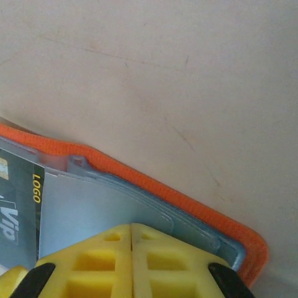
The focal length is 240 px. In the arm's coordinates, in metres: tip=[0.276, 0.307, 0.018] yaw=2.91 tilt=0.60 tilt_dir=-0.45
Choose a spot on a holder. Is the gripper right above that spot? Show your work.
Holder: at (177, 194)
Going straight down, the gripper lands at: (139, 228)
Offset right in the picture ≈ 0.016 m
Offset up in the picture ≈ 0.021 m
Picture right, in the arm's axes = (cos(yaw), sin(yaw)) = (cos(2.91), sin(2.91)) = (-0.973, 0.230)
Picture up, in the arm's axes = (-sin(yaw), cos(yaw)) = (-0.230, -0.973)
Move = offset right × picture right + offset up × picture up = 0.016 × (-0.973, 0.230) + 0.021 × (-0.230, -0.973) = (-0.020, -0.017) m
Goal = tip + move = (0.276, 0.307) + (-0.020, -0.017) = (0.256, 0.290) m
Length of the move = √((-0.020)² + (-0.017)²) = 0.026 m
Lined up (within 0.02 m)? 0.026 ≥ 0.02, so no
